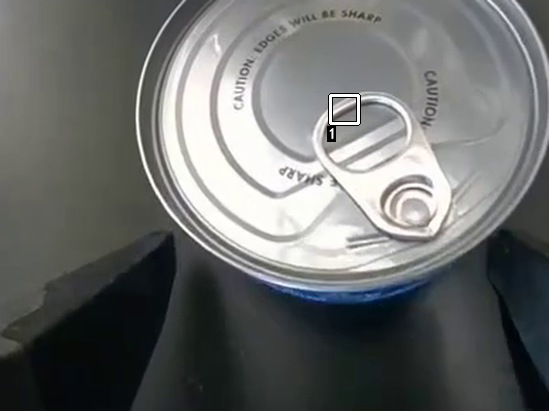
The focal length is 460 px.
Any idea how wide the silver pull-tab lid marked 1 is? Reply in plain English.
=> The real-world width of the silver pull-tab lid marked 1 is close to 0.8 in.
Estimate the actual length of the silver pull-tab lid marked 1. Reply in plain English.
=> Tip to tip, the silver pull-tab lid marked 1 measures about 1.4 in.
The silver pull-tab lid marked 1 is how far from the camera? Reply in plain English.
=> The z-distance from the camera to the silver pull-tab lid marked 1 is 4.0 in.
